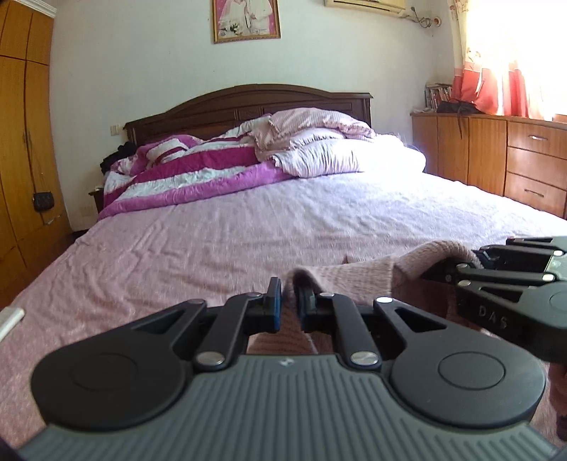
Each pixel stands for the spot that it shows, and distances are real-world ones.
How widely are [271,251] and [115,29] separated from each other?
8.254ft

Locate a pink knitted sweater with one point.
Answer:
(358,280)

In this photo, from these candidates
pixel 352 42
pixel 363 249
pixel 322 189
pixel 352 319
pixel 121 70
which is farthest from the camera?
pixel 352 42

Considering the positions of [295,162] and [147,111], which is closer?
[295,162]

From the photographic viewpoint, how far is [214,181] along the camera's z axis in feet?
3.968

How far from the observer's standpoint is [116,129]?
1.847 metres

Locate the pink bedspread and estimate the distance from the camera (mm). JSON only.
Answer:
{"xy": [248, 231], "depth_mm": 716}

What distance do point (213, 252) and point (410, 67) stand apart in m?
2.605

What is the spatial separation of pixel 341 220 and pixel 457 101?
6.314ft

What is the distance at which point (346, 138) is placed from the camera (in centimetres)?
149.6

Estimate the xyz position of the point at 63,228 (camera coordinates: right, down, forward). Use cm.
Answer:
(-214.4, 10.2, 183.6)

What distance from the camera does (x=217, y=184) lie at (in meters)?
1.206

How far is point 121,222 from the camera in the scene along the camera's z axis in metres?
0.997

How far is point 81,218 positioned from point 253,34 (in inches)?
91.63

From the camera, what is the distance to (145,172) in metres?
1.606

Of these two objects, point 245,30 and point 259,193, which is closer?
point 259,193

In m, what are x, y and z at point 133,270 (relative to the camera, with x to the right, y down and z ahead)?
(-0.379, 0.131, 0.562)

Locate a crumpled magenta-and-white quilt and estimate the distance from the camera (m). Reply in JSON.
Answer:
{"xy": [198, 174], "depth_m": 1.496}

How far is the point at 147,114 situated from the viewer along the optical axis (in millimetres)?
1874

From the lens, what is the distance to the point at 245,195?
1.153 metres
